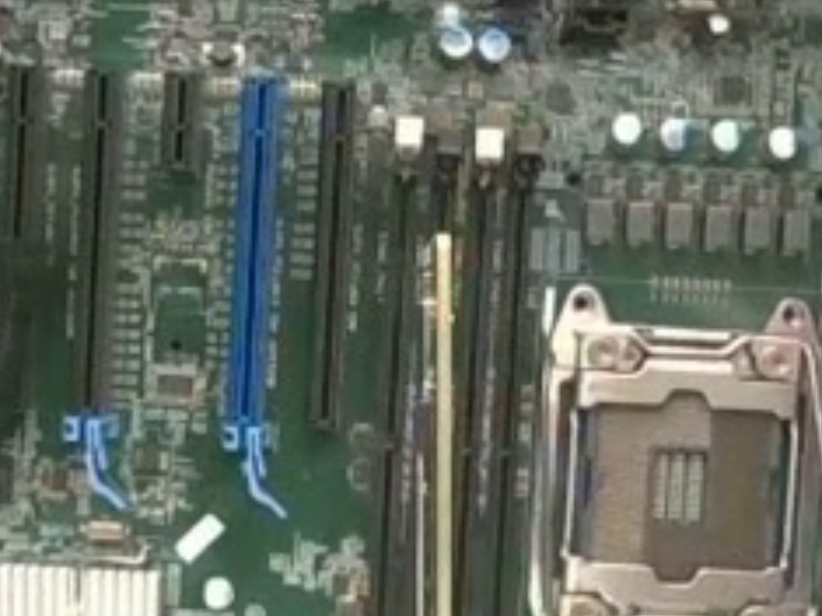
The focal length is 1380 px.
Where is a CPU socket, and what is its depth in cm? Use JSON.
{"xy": [673, 498], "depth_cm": 36.6}
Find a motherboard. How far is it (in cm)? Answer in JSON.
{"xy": [519, 341], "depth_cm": 36.6}
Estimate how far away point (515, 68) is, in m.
0.364
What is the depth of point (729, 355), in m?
0.364
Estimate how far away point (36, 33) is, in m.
0.362
